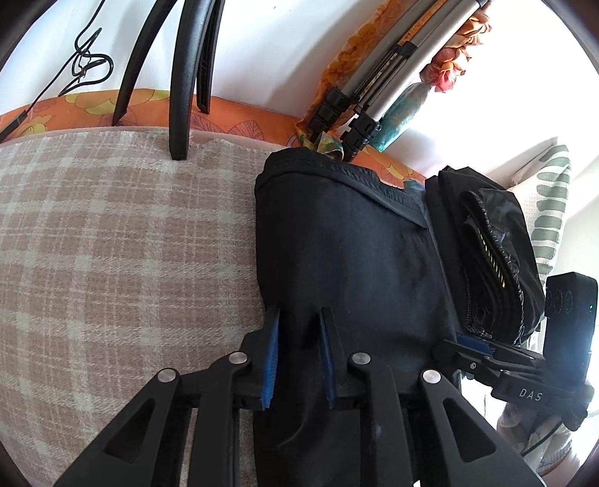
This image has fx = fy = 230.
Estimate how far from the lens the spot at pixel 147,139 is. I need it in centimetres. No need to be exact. Roughly 15 cm
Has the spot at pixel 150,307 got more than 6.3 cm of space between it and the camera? Yes
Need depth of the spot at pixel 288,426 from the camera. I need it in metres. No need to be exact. Roughly 0.09 m
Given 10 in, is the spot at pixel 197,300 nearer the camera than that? Yes
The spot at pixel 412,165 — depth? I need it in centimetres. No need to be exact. Roughly 41 cm
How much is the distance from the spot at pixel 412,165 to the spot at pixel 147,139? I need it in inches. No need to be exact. Roughly 17 in
